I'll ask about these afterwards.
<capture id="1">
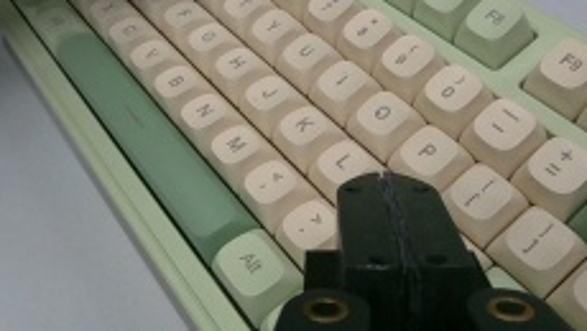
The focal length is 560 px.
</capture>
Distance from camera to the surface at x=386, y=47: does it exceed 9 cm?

yes

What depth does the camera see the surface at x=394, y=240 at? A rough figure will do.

8 cm

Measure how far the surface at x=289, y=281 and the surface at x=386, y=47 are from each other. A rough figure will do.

8 cm

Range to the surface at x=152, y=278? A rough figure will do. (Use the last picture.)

18 cm

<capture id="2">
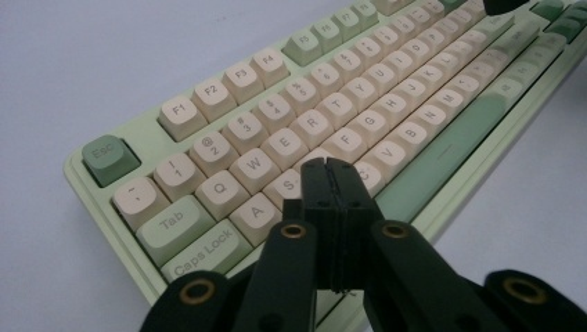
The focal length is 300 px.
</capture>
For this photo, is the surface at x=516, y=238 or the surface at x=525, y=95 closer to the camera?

the surface at x=516, y=238

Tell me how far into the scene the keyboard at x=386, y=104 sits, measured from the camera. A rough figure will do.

16 cm

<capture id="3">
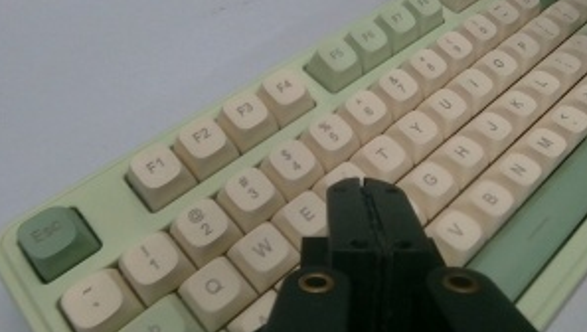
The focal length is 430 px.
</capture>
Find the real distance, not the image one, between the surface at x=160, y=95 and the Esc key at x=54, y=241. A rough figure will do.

11 cm

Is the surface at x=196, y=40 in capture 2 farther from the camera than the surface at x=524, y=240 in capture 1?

yes

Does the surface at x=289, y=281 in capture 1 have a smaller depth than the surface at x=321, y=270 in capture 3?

no

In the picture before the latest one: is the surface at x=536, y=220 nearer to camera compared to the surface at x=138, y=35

yes

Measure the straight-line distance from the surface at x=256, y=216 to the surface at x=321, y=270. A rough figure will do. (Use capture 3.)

8 cm

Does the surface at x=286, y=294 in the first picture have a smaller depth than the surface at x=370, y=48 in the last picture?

yes

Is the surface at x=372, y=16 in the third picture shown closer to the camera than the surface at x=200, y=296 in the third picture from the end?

no

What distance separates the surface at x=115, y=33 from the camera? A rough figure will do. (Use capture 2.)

24 cm

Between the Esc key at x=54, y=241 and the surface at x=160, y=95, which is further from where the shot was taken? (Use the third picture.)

the surface at x=160, y=95

